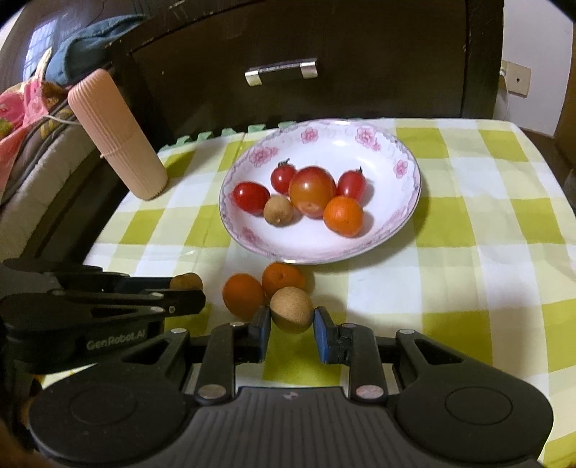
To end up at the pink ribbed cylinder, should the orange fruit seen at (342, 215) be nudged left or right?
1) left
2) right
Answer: 1
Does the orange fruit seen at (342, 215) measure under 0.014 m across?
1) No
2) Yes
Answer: 1
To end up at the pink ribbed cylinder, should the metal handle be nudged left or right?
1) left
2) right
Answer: 1
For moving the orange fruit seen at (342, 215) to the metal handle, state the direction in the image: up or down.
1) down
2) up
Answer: 2
